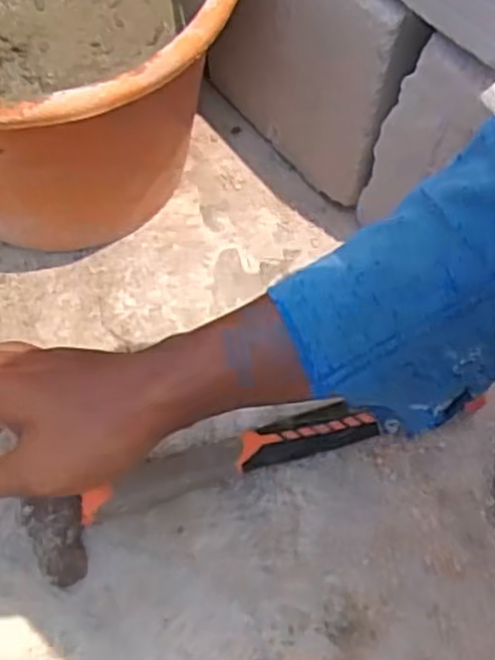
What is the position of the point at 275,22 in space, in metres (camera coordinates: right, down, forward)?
(0.020, -0.222, 0.551)

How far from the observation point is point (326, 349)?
1.262 ft

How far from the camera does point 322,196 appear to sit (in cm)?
63.9

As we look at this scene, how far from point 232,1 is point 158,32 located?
14.1cm

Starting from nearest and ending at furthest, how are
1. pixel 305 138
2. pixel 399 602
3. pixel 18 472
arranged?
pixel 18 472, pixel 399 602, pixel 305 138

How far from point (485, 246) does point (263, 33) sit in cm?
29.4

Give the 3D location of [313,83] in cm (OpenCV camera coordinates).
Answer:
(4.7, -17.7, 54.8)

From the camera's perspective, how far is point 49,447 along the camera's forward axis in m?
0.374

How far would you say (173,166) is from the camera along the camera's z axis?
1.955 feet

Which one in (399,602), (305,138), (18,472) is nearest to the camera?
(18,472)

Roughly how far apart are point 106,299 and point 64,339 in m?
0.045

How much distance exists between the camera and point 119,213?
59.0 cm

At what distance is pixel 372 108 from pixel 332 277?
18.6 cm

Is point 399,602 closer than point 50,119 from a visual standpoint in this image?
No

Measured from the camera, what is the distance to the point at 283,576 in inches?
19.60

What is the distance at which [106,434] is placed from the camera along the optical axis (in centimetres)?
37.9

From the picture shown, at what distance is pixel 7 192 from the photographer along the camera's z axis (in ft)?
1.669

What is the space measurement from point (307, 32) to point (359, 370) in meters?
0.268

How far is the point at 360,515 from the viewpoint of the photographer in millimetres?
522

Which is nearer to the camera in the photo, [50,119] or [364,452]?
[50,119]

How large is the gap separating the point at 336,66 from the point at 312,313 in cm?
22.0

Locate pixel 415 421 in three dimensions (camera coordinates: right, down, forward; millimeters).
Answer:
(94, 51, 430)
